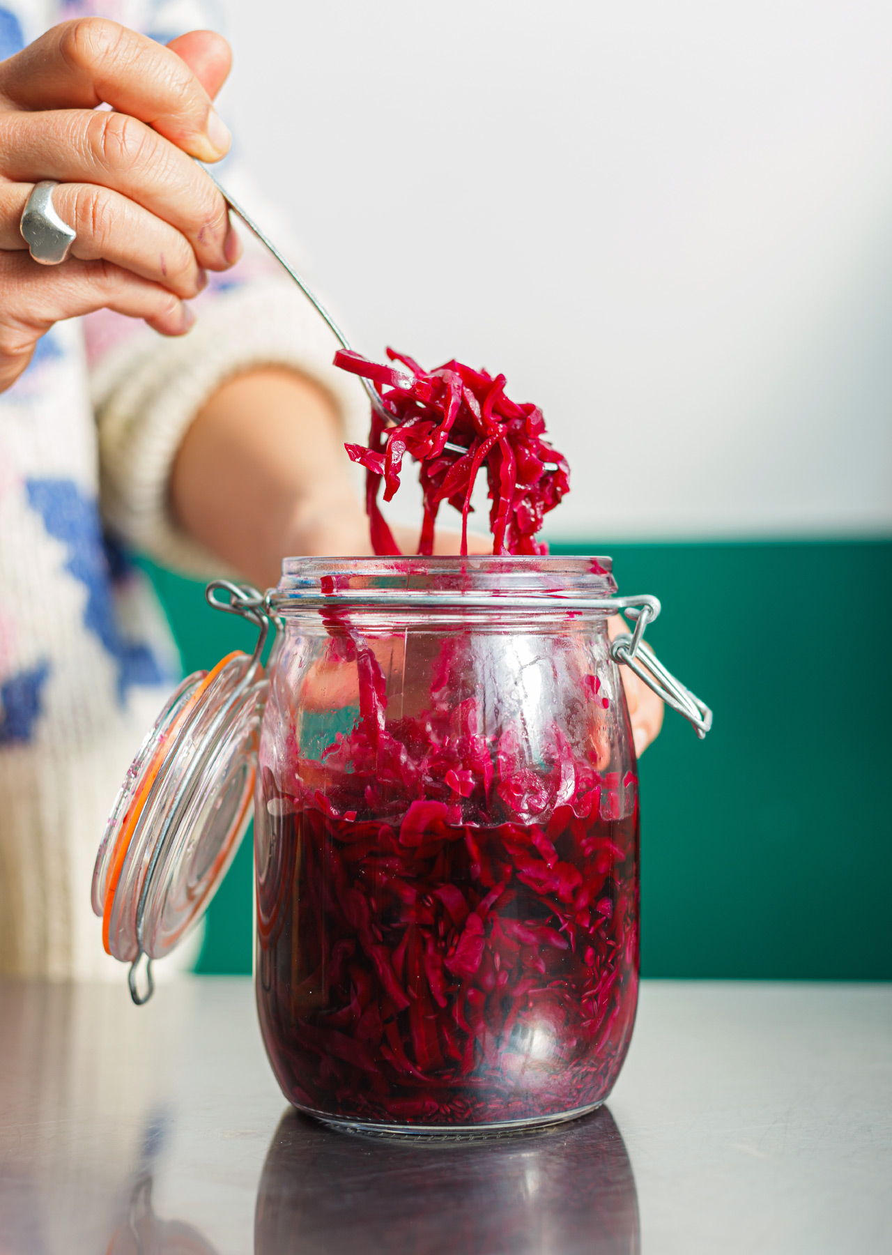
range to the glass jar at (415,834)	494 millimetres
the glass jar at (415,834) to the spot at pixel (442,717) dist	32 millimetres
distance the glass lid at (180,814) to the orange rubber gasket at (144,792)	12 millimetres
farther one between the spot at pixel (525,977) and the metal fork at (309,298)	The metal fork at (309,298)
the metal fork at (309,298) → the spot at pixel (328,638) length	117 millimetres
